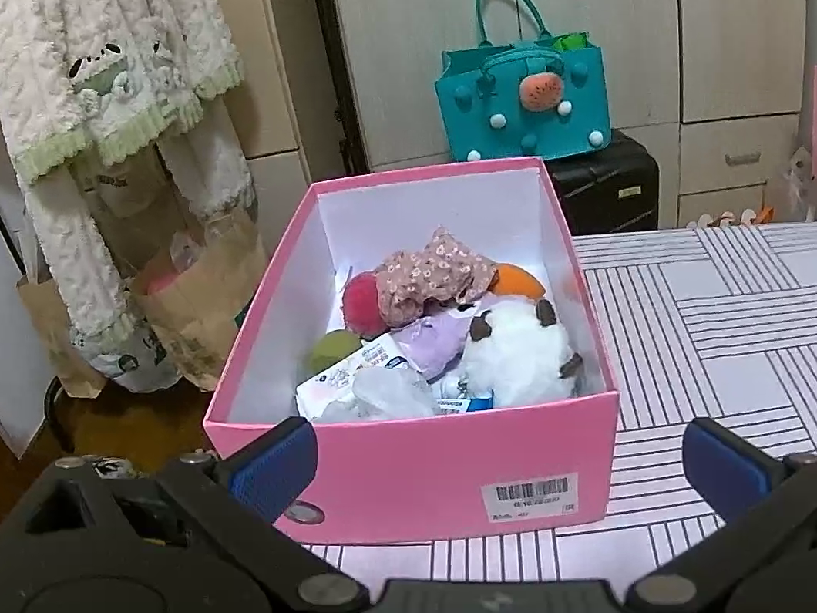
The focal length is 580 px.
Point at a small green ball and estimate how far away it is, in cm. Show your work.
Pixel: (331, 349)
Edges: (306, 364), (355, 334)
Span in pixels = √((355 − 306)² + (364 − 334)²) = 57 px
True span ≈ 4.3 cm
Distance from the camera = focal length × true span ÷ span in pixels = 580 × 4.3 ÷ 57 = 43.8 cm
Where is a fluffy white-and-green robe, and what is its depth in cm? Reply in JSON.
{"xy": [102, 45], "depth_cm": 71.1}
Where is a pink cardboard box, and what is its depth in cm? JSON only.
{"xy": [411, 469], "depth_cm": 27.1}
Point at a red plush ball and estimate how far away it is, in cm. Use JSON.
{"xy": [362, 303], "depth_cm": 46.2}
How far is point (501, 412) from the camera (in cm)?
25.0
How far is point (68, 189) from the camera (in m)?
0.737
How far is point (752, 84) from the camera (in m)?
1.203
